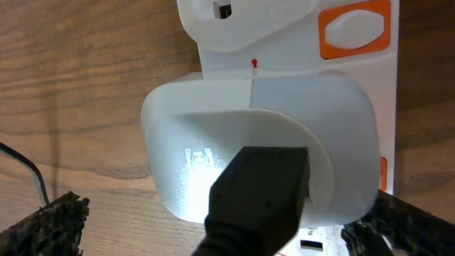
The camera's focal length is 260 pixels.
Lateral offset, tool tip to the charger at [201, 131] (centimeters)?
=> right 0.1
